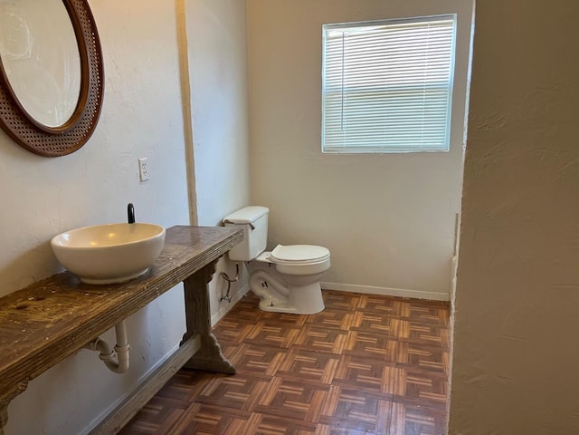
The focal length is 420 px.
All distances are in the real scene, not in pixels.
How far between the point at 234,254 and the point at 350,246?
0.91m

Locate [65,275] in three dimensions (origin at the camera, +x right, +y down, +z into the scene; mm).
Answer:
(-809, 211, 1531)

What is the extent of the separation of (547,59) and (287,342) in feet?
6.59

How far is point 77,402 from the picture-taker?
5.58ft

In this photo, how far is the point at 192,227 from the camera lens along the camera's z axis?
220 centimetres

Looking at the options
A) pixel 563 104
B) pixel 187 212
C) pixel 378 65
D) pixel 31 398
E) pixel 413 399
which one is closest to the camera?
pixel 563 104

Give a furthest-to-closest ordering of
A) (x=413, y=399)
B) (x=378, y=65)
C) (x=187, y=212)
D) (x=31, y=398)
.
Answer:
(x=378, y=65) > (x=187, y=212) > (x=413, y=399) > (x=31, y=398)

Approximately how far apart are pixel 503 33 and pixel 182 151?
68.2 inches

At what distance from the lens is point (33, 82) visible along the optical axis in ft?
4.78

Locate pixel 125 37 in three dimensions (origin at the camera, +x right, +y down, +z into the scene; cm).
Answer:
(-72, -79, 187)

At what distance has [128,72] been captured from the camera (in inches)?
74.7

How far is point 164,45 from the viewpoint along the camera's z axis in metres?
2.15

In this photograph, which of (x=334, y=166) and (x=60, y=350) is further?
(x=334, y=166)

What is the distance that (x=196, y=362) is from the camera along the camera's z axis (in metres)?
2.28

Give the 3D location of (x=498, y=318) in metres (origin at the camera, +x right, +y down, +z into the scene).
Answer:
(0.61, 0.29, 1.23)

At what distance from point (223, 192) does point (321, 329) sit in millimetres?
1111

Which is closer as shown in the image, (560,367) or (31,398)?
(560,367)

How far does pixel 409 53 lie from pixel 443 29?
253mm

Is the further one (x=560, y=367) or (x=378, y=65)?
(x=378, y=65)

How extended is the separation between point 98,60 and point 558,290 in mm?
1806

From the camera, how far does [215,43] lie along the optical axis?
8.73 feet

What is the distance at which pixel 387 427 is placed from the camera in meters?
1.82

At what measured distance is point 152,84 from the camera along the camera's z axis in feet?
6.82
